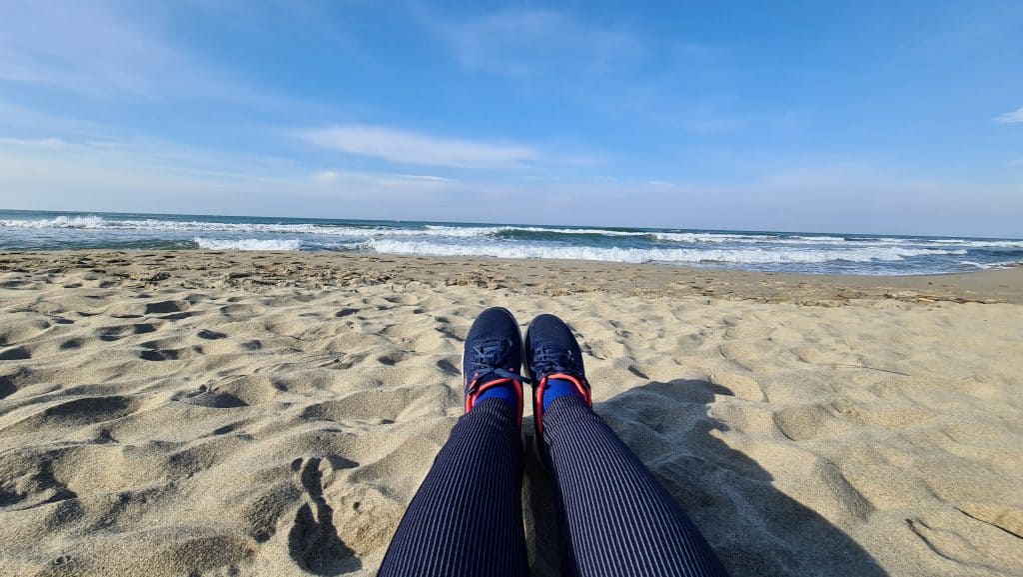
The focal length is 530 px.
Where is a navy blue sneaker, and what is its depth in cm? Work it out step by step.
Position in the image: (553, 362)
Edge pixels: (538, 438), (548, 315)
Apparent size = √((548 − 538)² + (438 − 315)²) = 123 px
True size ≈ 21.0 cm
Depth = focal length × true size ÷ apparent size = 530 × 21.0 ÷ 123 = 90.5 cm
